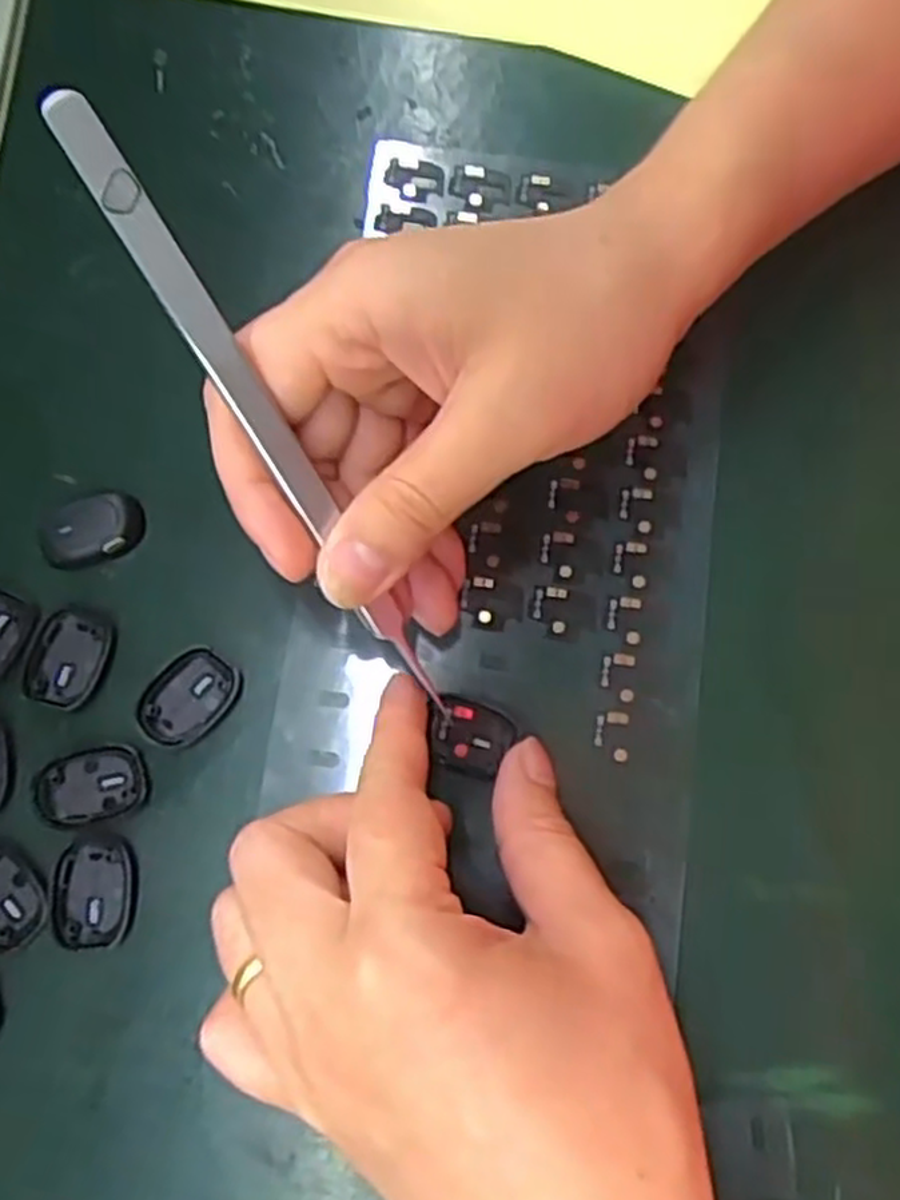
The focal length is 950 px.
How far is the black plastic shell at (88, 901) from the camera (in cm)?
24.1
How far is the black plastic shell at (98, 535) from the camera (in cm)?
26.3
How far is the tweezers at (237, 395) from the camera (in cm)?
21.6
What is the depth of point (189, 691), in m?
0.252
